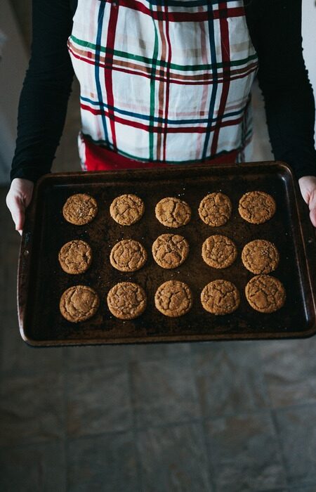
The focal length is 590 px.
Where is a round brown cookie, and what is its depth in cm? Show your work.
Position in the image: (265, 293)
Edge pixels: (247, 283), (284, 303)
Size in pixels = √((284 - 247)² + (303 - 283)²) = 42 px
True size ≈ 6.3 cm
Depth = focal length × true size / size in pixels = 590 × 6.3 / 42 = 88.5 cm
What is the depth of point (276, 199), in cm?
95.5
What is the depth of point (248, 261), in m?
0.920
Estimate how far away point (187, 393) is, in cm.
123.5
